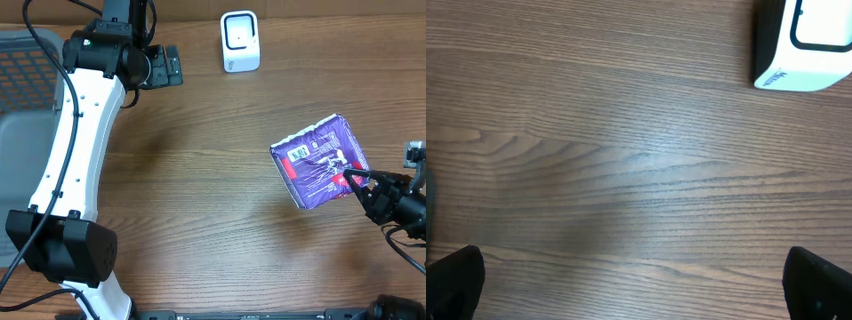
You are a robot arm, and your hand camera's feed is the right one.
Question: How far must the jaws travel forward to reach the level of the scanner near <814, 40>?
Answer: 9.1 inches

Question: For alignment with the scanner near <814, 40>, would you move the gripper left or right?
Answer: right

